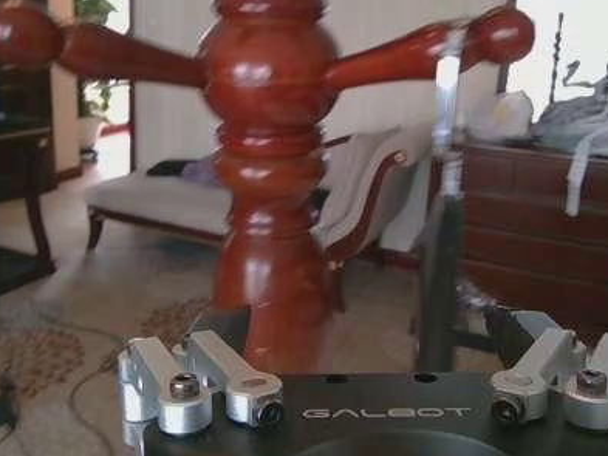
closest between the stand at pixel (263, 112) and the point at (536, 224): the stand at pixel (263, 112)
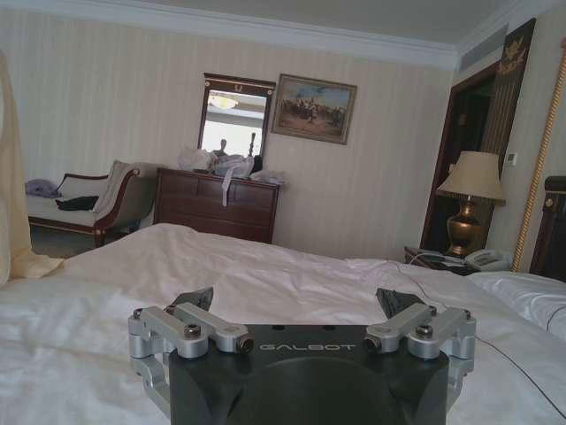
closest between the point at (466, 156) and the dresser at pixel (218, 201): the point at (466, 156)
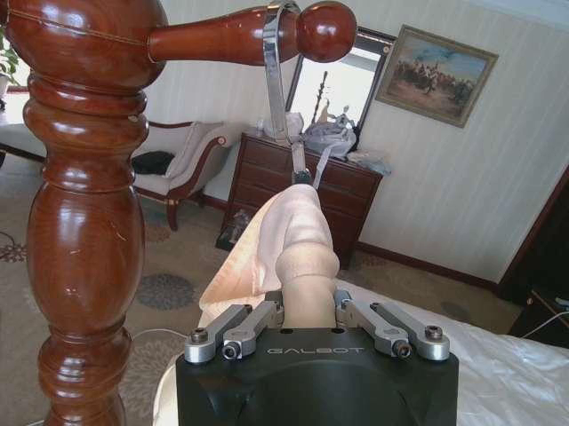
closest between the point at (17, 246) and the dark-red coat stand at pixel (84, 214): the dark-red coat stand at pixel (84, 214)
